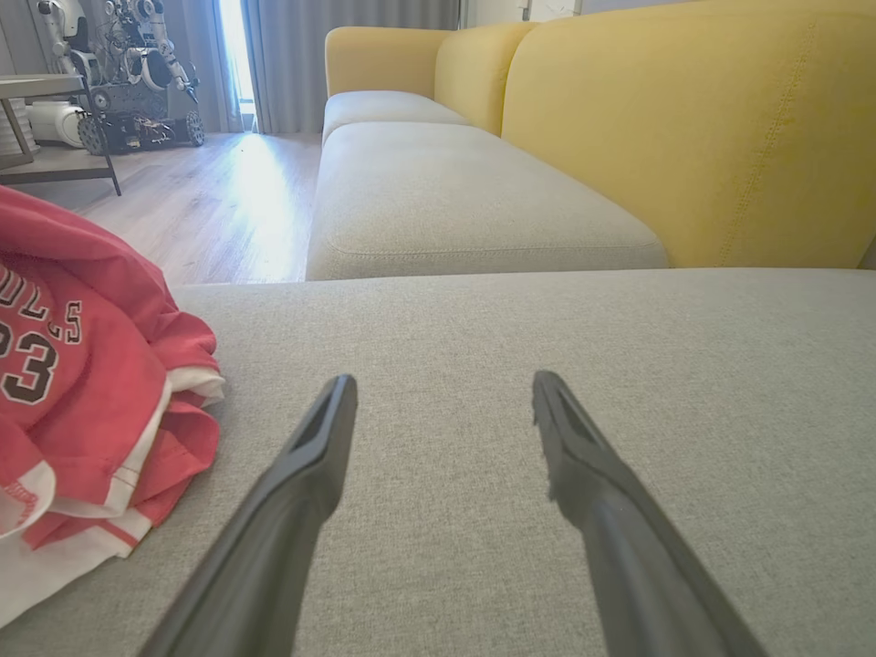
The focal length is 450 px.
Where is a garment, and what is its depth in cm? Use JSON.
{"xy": [37, 381], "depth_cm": 18.4}
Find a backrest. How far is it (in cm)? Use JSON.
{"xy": [735, 112], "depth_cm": 61.3}
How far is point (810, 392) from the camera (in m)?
0.300
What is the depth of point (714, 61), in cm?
64.8
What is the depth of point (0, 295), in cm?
18.0
